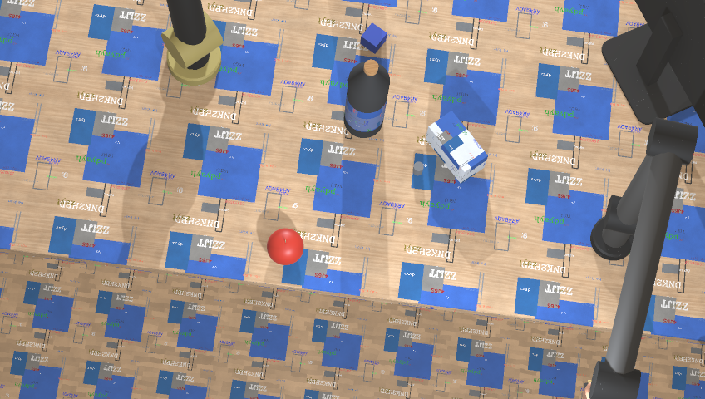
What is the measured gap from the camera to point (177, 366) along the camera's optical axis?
469.5 cm

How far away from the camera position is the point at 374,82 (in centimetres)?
380.0

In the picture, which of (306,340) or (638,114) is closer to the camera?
(638,114)

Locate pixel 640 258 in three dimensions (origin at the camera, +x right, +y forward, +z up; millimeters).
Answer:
(536, 3393, -111)

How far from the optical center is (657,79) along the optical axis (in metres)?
4.094

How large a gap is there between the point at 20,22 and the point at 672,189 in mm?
1562

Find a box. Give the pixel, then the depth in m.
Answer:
(456, 146), 3.968 m

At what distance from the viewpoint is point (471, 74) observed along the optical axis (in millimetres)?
4111

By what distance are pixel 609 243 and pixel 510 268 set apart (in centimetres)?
22.0

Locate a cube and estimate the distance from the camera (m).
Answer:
(373, 38), 4.081 m

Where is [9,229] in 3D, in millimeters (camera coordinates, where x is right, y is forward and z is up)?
(-742, 3946, -66)

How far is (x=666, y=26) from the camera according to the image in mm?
3863

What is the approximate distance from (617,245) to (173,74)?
1.048 meters

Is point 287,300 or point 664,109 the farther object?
point 287,300

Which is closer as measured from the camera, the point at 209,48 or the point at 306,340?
the point at 209,48

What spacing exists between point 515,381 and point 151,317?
0.956 meters

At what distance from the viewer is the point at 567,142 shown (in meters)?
4.070

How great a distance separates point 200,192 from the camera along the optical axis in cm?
399.3

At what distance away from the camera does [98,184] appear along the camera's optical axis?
3.988m
